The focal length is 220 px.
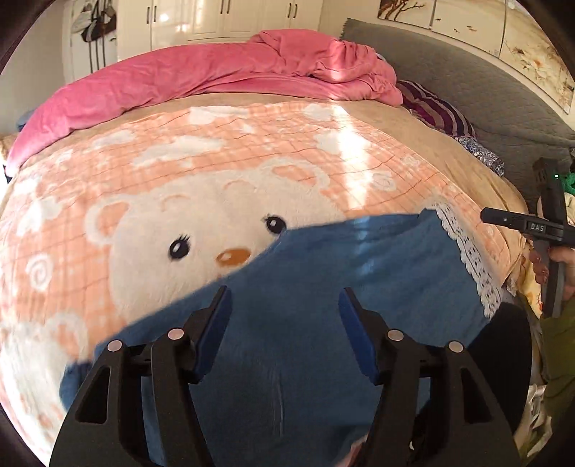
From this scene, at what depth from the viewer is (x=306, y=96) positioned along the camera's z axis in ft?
2.218

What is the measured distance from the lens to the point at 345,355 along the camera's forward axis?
0.166 meters

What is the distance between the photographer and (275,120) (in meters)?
0.459

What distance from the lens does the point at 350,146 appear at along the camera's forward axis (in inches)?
16.94

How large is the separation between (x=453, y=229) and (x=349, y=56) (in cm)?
84.3

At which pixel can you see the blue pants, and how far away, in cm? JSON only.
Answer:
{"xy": [323, 287], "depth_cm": 20.2}

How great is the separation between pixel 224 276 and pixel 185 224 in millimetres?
89

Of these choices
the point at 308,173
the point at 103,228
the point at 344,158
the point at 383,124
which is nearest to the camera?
the point at 103,228

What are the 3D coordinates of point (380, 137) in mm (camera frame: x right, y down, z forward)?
(254, -266, 508)

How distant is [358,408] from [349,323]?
0.122 metres

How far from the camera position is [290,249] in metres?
0.219

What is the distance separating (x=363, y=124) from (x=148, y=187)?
57.0 cm

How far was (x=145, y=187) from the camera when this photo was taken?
278mm

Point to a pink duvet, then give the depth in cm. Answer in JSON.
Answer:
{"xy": [215, 79], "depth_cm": 58.5}

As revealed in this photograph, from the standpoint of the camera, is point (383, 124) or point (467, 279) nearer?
point (467, 279)

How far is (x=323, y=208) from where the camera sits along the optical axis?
29.5 centimetres

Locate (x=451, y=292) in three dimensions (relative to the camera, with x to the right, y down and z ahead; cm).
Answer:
(21.3, 7.2, 21.7)

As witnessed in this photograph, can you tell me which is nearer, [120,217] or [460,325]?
[460,325]

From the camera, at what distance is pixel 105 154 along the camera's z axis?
1.064 ft
